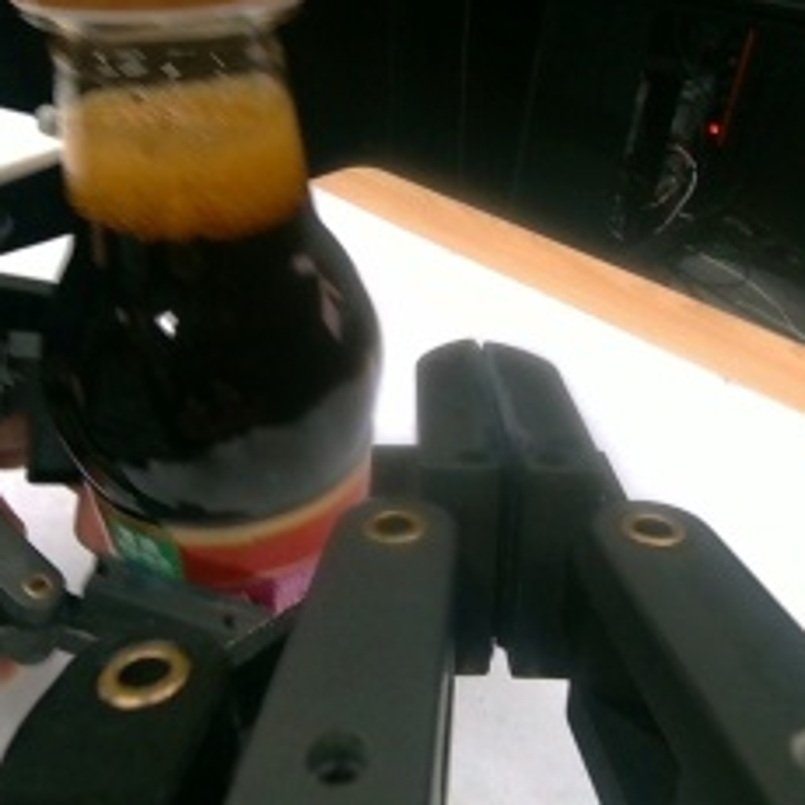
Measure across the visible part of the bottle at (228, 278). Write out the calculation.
Actual span ≈ 5.2 cm
Opposite edges: (56, 295), (352, 266)
Apparent span = sqrt((352 - 56)^2 + (295 - 266)^2) = 297 px
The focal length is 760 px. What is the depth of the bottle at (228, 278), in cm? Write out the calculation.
Depth = focal length * actual span / apparent span = 760 * 5.2 / 297 = 13.3 cm
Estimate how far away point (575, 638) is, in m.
0.079
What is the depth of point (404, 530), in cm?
7.3
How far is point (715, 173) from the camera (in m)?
1.884
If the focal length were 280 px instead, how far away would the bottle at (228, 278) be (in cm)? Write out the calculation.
Depth = focal length * actual span / apparent span = 280 * 5.2 / 297 = 4.9 cm
